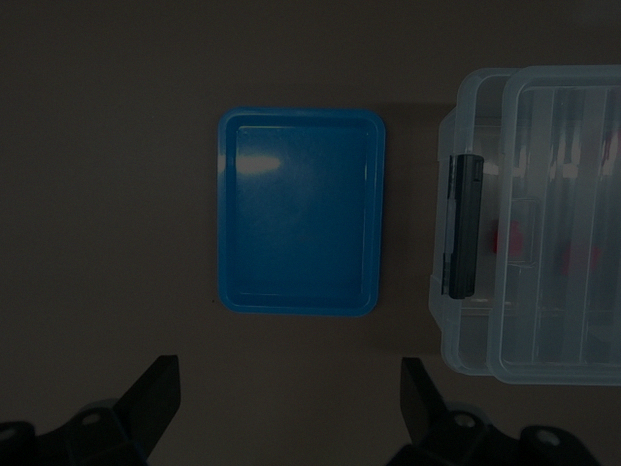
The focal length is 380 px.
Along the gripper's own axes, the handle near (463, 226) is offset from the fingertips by 19.3 cm to the right, 4.9 cm up and 30.1 cm forward.
